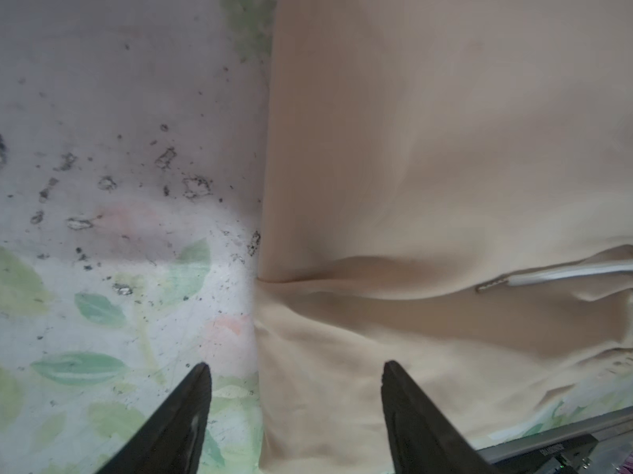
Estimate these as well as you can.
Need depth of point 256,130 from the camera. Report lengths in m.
Around 0.113 metres
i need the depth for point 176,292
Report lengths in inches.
Around 5.0 inches
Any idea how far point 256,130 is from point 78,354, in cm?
Around 13.0 centimetres
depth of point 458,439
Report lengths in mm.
Around 66 millimetres
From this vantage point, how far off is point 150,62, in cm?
Around 9.2 centimetres
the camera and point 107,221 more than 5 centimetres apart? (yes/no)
Yes
